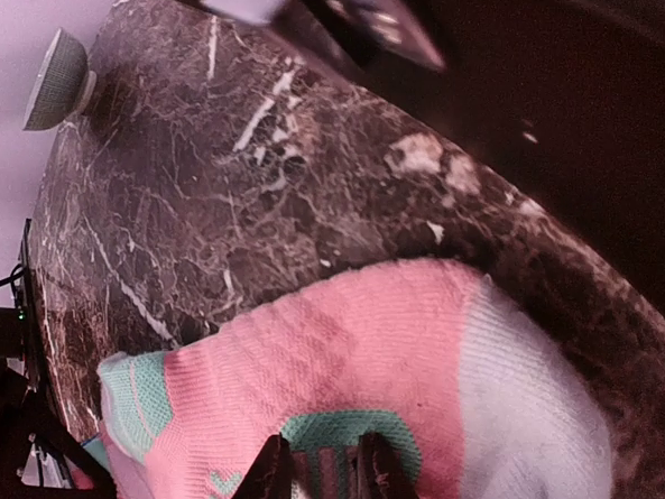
From where the picture was taken, the spot at (x=157, y=156) is about 8 inches away.
From where the picture was taken, the spot at (x=102, y=7) is about 15 inches away.
From where the picture was taken, the spot at (x=570, y=238) is about 3 inches away.
From where the picture was taken, the spot at (x=319, y=407) is about 4 inches away.
From where the picture was taken, the spot at (x=98, y=461) is about 7 inches away.
Straight-line distance, the spot at (x=157, y=156) to the spot at (x=629, y=399): 9 inches.
